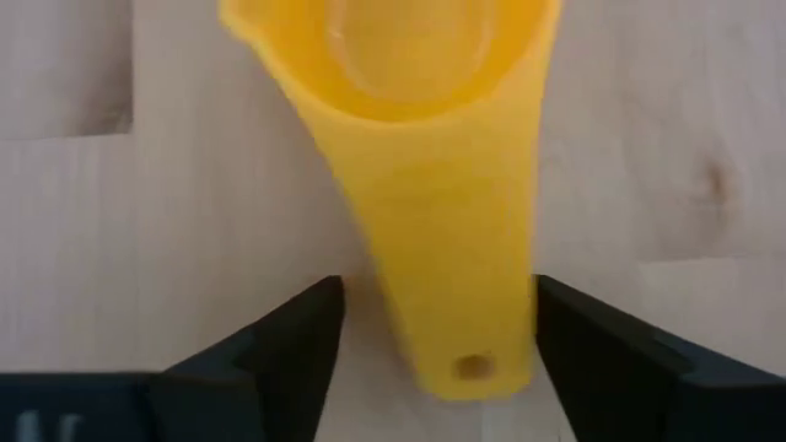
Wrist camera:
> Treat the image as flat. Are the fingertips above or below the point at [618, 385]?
The fingertips appear above the point at [618, 385] in the image.
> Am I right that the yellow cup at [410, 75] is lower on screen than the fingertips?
No.
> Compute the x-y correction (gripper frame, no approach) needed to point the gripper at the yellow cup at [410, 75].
Move the gripper 0.7 cm to the left and 5.5 cm up.
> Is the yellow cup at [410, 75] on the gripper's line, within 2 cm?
No
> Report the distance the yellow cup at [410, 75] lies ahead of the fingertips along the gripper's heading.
Roughly 1.5 cm ahead of the tips.
